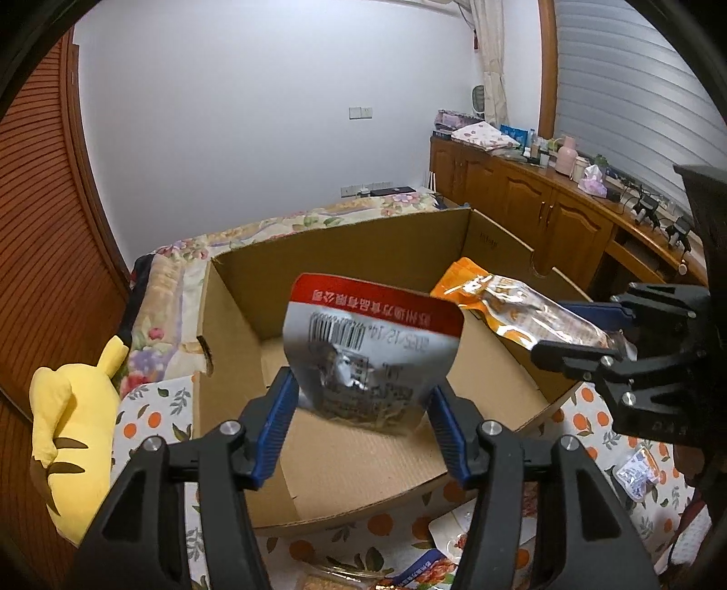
* **distance from the surface at (x=398, y=191) to the surface at (x=165, y=360) (metres):** 1.95
* **nearest pick (the surface at (x=490, y=193), the surface at (x=386, y=149)):** surface at (x=490, y=193)
* **estimated depth of the surface at (x=266, y=246) (metres):** 0.26
* **more distant: the surface at (x=165, y=360) or the surface at (x=223, y=139):** surface at (x=223, y=139)
* **estimated depth of the surface at (x=398, y=191) (metres):** 2.04
* **viewer distance to the surface at (x=137, y=205) (metres):** 1.40
* **direct distance the surface at (x=266, y=246)–the surface at (x=490, y=193) (metres):** 1.70
